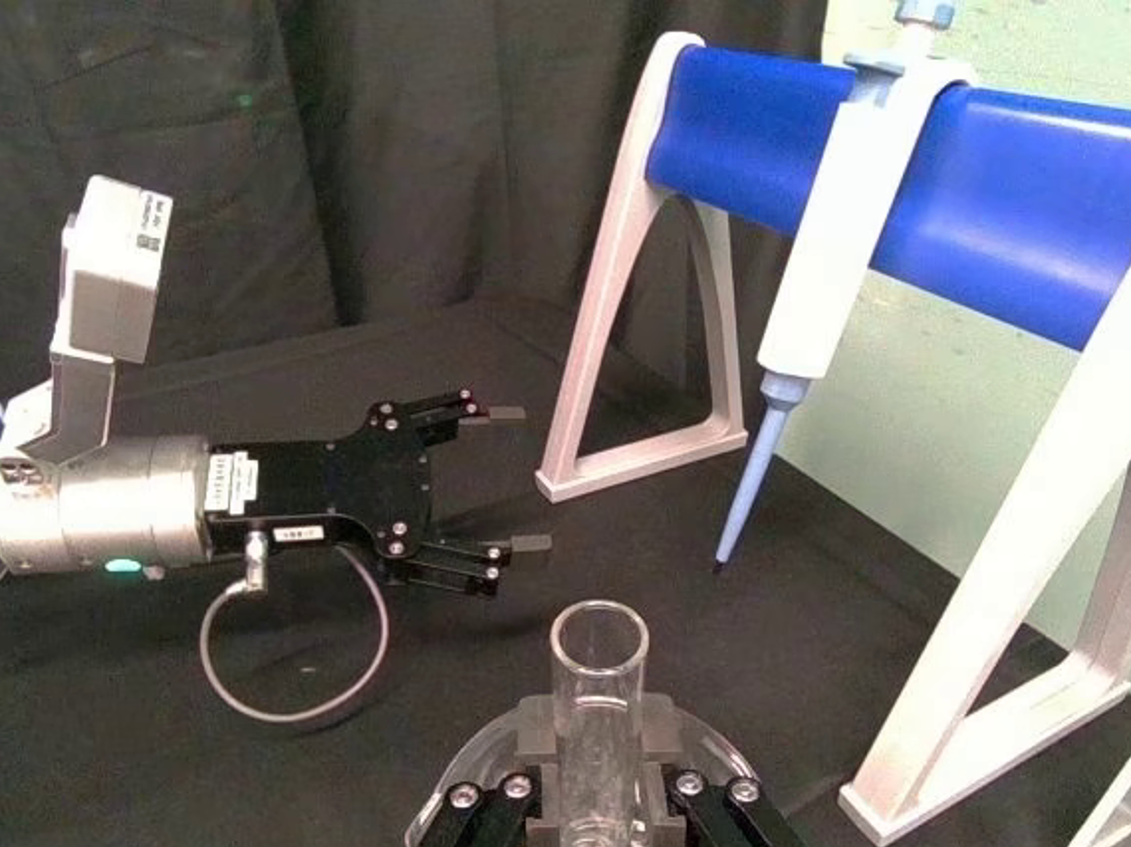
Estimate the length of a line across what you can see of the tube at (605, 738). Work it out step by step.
Actual span ≈ 1.6 cm
Opposite edges: (556, 738), (641, 738)
Apparent span = 641 - 556 = 85 px
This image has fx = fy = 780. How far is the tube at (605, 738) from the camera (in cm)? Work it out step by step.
Distance from the camera = focal length · actual span / apparent span = 780 · 1.6 / 85 = 14.7 cm
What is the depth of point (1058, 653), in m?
0.411
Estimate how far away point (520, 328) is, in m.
0.760
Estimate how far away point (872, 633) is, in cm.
42.7
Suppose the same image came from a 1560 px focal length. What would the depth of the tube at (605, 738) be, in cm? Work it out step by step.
Distance from the camera = focal length · actual span / apparent span = 1560 · 1.6 / 85 = 29.4 cm
